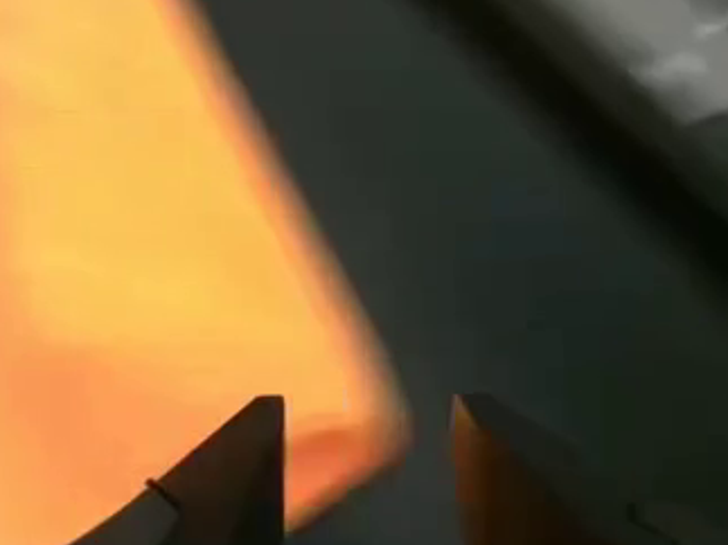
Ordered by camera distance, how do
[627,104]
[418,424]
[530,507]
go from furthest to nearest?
[627,104], [418,424], [530,507]

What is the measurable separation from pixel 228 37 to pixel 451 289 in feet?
0.412

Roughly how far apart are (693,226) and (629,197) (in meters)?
0.023

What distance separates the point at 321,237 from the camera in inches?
9.68

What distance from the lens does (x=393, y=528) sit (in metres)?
0.213

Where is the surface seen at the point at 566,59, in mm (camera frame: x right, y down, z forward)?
(73, -77, 276)

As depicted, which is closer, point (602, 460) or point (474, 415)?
point (474, 415)

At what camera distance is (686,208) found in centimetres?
26.4

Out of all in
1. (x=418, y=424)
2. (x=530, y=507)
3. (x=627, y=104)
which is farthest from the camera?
(x=627, y=104)

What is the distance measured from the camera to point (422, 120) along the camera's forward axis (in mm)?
271

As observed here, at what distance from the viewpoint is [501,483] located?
0.085 metres

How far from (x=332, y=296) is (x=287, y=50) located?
0.326 feet

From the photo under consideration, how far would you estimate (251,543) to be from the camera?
7.2 centimetres

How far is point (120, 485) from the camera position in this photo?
0.190m

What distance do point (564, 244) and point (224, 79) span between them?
134mm

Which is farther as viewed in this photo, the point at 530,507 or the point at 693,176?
the point at 693,176

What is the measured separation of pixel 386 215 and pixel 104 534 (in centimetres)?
19.9

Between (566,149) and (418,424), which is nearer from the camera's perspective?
(418,424)

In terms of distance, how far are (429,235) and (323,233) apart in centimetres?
3.6

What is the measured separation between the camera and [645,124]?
0.884ft

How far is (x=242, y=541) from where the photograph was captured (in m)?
0.066

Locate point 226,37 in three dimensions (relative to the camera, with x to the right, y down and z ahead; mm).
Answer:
(-52, -88, 272)

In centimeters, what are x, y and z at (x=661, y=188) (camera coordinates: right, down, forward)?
(10.4, -2.9, 26.8)
